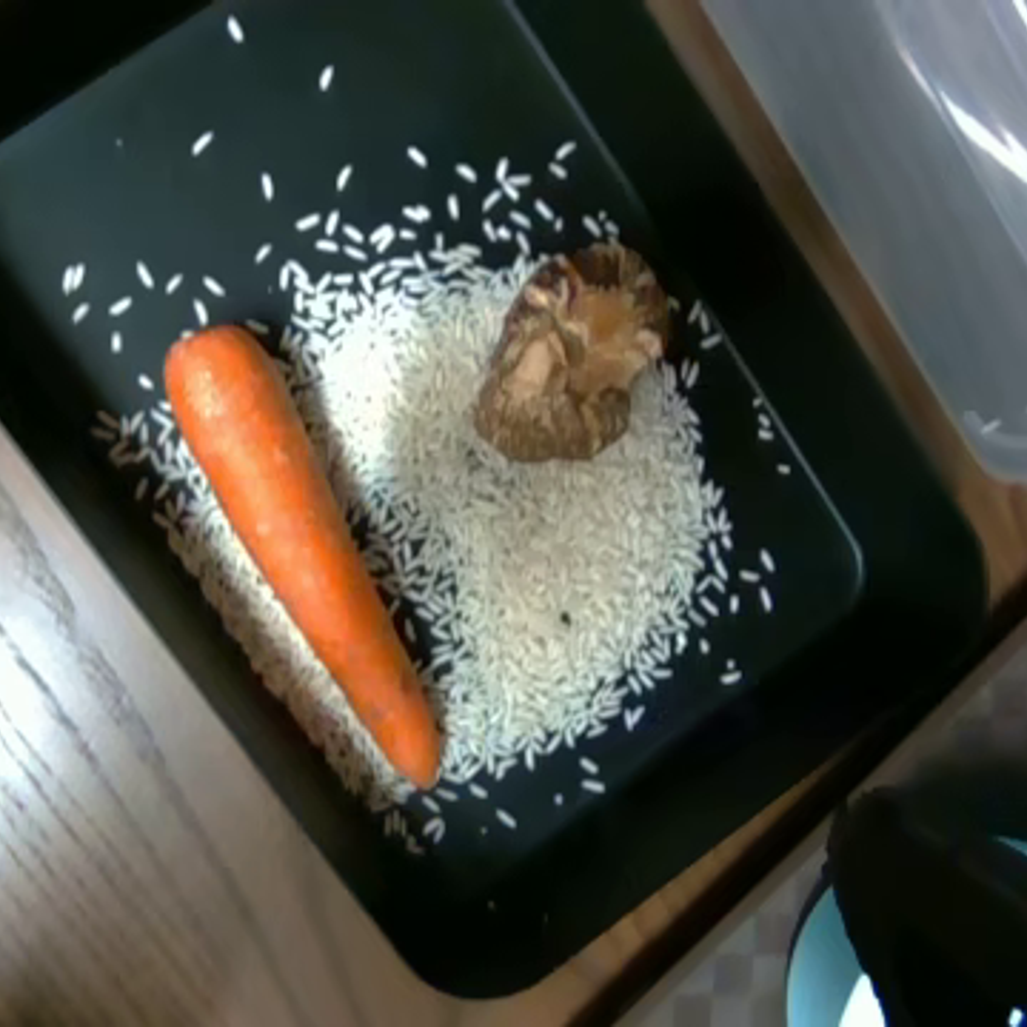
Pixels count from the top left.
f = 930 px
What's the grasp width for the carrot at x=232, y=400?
Approximately 23 millimetres
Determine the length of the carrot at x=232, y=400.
Approximately 133 millimetres
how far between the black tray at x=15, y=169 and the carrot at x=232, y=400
Approximately 91 millimetres
